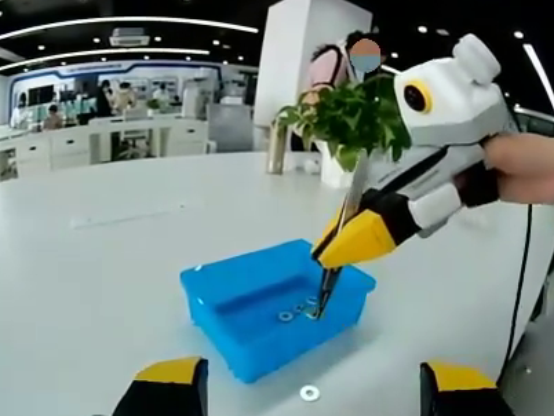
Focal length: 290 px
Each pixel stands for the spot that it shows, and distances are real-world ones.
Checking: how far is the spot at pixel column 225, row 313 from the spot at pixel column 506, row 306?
approx. 39.5 cm
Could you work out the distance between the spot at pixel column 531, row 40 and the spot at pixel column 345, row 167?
approx. 368.9 cm
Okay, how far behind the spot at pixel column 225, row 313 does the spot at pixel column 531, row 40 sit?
approx. 175.7 cm
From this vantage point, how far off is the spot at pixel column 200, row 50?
approx. 470.8 cm
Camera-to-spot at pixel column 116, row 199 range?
approx. 62.3 cm
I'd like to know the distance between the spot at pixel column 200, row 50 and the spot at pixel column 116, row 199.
approx. 512.0 cm
